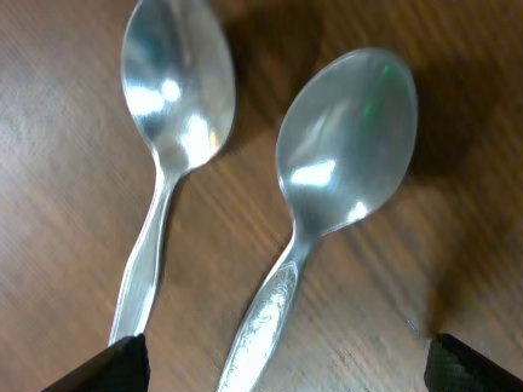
Going by the hand-eye camera, the hand must shift toward the metal spoon located at column 349, row 131 up.
The metal handle located at column 141, row 271 lies ahead of the gripper tips, along the gripper axis, by 2.1cm.
The side offset from the fingertips to the metal handle located at column 141, row 271 works out to 4.1cm to the left.
The metal spoon located at column 349, row 131 is positioned to the gripper's right.
In the wrist camera image, pointing straight at the metal handle located at column 141, row 271 requires the gripper to move up.
